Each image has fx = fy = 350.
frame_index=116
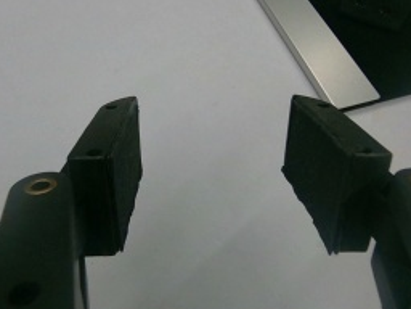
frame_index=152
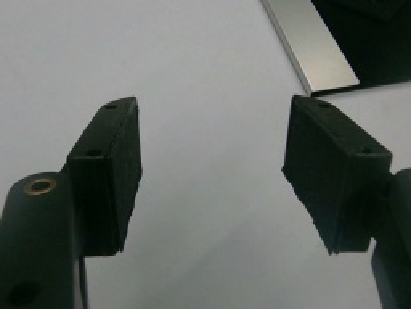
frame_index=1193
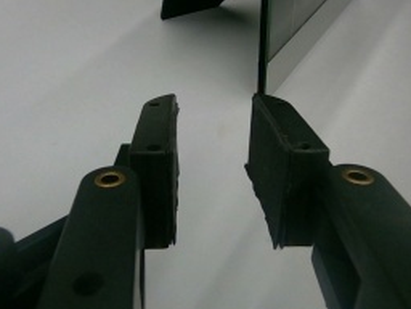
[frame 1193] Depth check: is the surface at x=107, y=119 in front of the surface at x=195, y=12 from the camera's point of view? yes
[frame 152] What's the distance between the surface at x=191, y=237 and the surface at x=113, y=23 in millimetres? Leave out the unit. 150
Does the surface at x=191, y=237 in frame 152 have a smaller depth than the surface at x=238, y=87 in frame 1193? yes
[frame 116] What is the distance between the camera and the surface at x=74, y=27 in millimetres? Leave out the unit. 224
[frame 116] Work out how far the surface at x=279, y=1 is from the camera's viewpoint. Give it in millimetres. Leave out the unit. 246
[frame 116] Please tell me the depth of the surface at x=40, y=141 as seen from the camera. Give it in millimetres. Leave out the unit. 179
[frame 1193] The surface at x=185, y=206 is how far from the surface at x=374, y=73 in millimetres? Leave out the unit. 161
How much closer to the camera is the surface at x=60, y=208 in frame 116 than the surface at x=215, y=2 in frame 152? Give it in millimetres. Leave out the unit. 169
